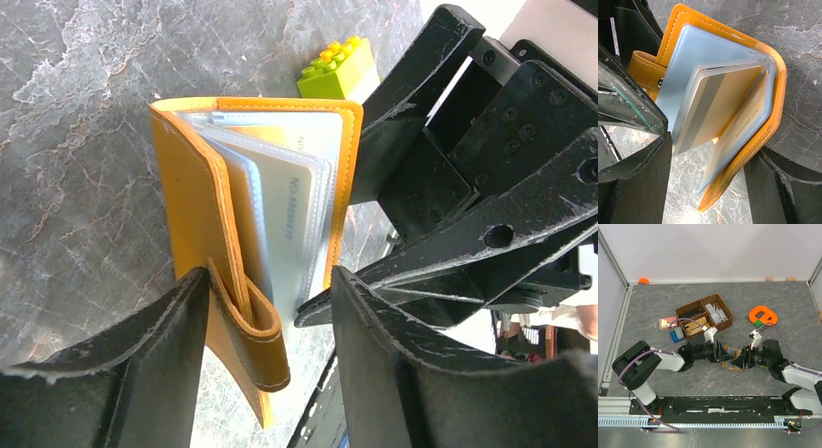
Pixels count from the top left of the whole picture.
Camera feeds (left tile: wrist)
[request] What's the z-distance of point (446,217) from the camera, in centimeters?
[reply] 19 cm
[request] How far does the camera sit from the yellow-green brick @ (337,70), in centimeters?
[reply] 26 cm
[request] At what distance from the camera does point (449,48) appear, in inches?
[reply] 6 in
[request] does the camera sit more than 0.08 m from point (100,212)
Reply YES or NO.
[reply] YES
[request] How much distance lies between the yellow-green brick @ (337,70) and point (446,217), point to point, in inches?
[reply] 5 in
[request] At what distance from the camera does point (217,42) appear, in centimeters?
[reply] 22 cm
